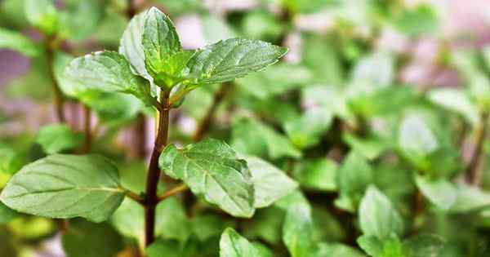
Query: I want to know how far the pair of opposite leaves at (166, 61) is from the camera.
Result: 33.1 cm
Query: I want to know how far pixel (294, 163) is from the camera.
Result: 44.8 cm
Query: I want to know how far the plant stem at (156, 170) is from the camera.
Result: 34.1 cm
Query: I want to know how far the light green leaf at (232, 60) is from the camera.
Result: 32.6 cm
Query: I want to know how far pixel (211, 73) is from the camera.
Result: 32.6 cm
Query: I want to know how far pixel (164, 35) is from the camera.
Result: 33.5 cm
